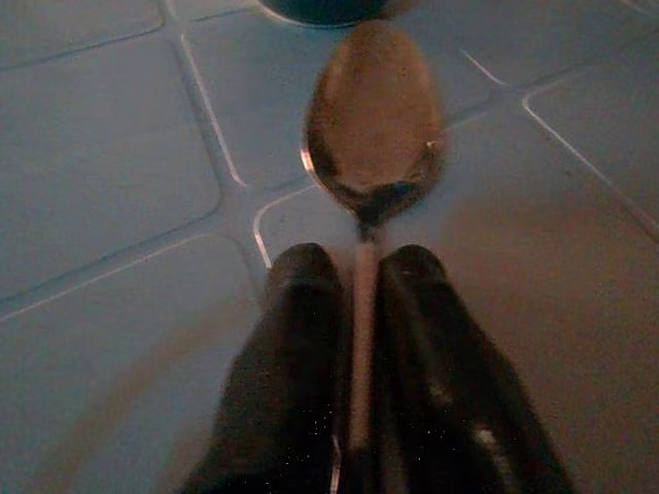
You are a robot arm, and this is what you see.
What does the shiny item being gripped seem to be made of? It seems to be made of metal.
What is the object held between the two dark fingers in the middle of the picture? A spoon
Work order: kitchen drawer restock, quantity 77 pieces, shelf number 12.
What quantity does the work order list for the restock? 77 pieces
For this image, determine the depth of pixel (2, 212). [millimetres] The depth is 112 mm.
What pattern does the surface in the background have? It has a grid of rounded square shapes separated by lines, like tiles.
